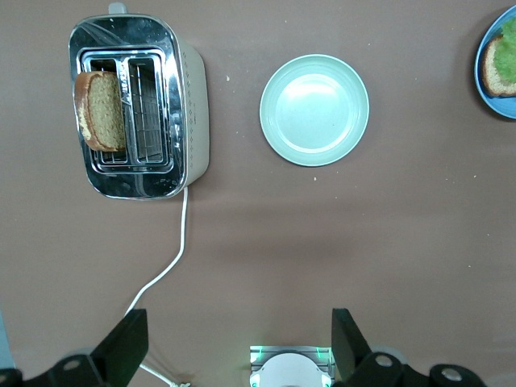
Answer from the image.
[request] Were the photo reflected across its horizontal midline, where would the toaster end up, right or left?
[reply] left
[request] Suppose a grasp at the current spot misses the toaster. Seen from the camera, which side of the empty grasp is the toaster on, left or right?
[reply] left
